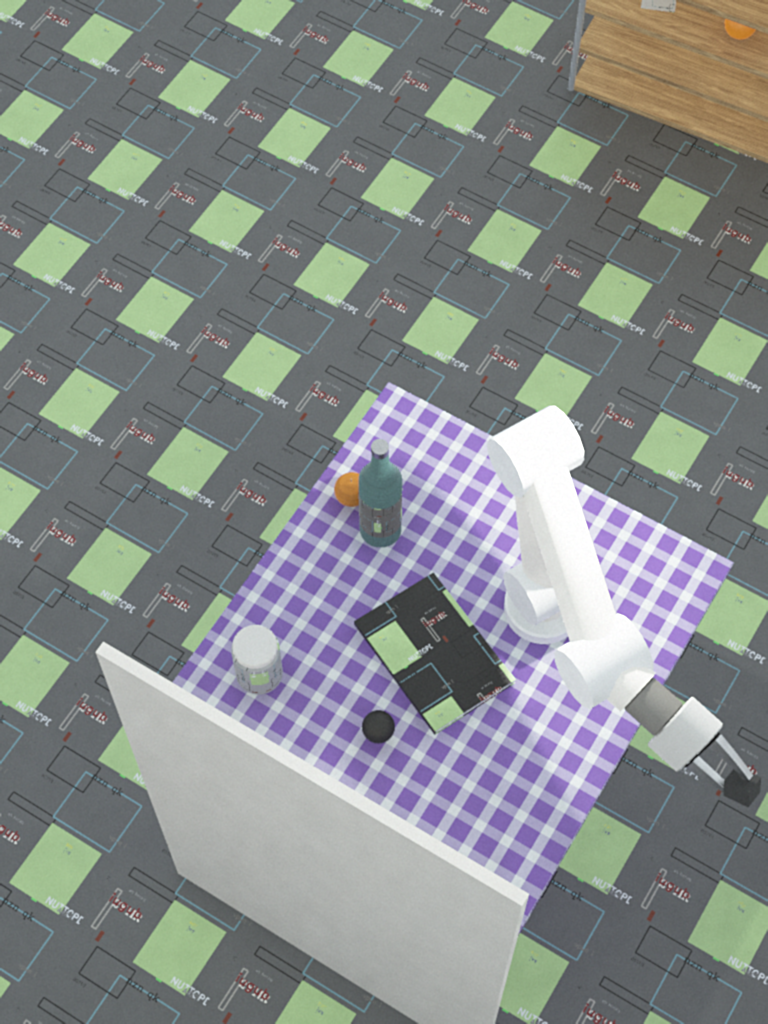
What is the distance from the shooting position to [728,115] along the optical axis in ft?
15.369

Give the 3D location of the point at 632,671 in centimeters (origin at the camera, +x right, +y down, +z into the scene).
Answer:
(37.7, 24.2, 267.1)

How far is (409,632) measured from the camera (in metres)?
3.081

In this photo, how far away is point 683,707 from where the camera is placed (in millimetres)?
2637

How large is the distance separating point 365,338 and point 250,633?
61.63 inches

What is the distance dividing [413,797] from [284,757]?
0.417 metres

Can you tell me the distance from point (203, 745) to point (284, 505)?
1.437 m

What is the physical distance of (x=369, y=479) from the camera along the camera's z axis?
9.823 feet

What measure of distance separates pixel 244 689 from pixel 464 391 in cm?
147.0

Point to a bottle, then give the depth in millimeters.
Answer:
[380, 498], 3011 millimeters

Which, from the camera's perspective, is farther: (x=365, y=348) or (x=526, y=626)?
(x=365, y=348)

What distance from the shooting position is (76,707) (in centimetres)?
392.7

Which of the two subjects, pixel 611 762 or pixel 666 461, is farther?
pixel 666 461

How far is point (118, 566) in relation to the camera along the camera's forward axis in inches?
160.98

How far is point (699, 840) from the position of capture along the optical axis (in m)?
3.784

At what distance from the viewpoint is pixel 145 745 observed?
2.993 metres

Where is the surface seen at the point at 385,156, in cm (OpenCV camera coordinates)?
(0.4, -93.7, 464.4)

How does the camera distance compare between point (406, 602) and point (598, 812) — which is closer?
point (406, 602)

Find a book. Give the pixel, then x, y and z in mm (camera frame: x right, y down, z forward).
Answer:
[434, 653], at (88, 246, 3063)
